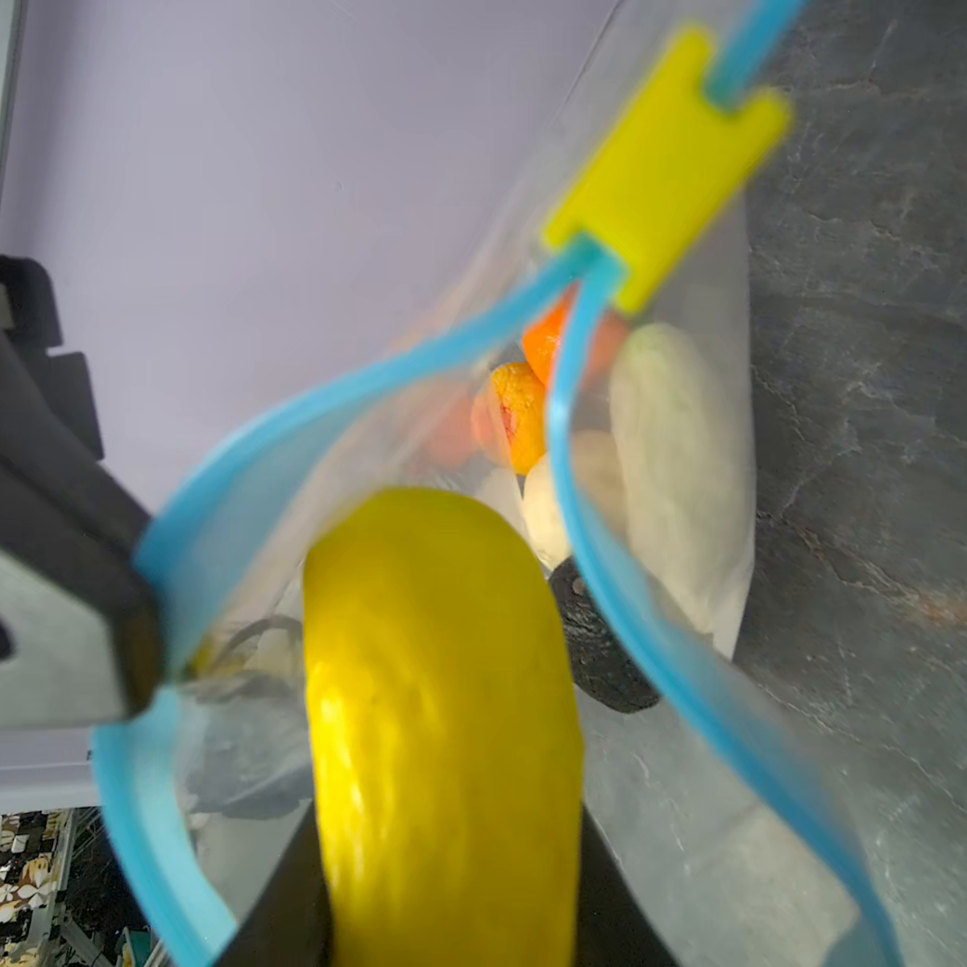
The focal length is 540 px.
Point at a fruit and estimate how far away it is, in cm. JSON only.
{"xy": [474, 864], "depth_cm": 5.7}
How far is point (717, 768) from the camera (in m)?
0.24
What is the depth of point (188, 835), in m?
0.09
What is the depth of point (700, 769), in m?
0.24
